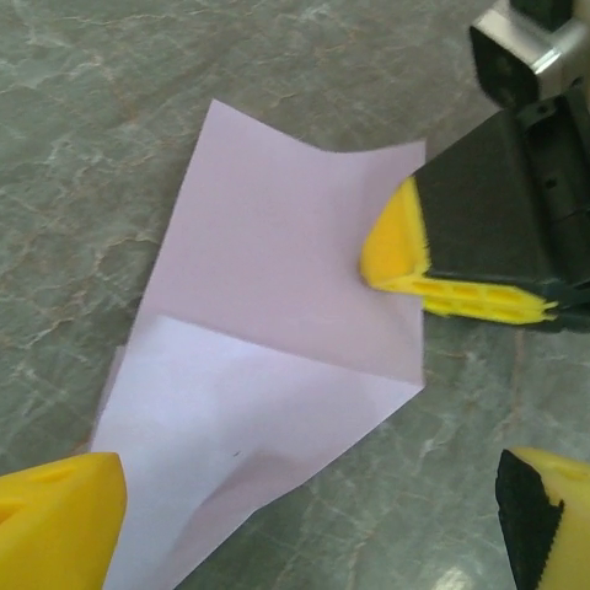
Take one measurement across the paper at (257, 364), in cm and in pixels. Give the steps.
True size ≈ 9.3 cm
Opposite edges: (133, 329), (400, 405)
Apparent size = √((400 − 133)² + (405 − 329)²) = 278 px
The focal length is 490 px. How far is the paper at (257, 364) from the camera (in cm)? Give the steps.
Depth = focal length × true size / apparent size = 490 × 9.3 / 278 = 16.4 cm
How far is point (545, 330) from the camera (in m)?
0.164
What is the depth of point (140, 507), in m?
0.131
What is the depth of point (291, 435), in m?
0.153
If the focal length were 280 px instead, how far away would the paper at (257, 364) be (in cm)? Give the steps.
Depth = focal length × true size / apparent size = 280 × 9.3 / 278 = 9.4 cm
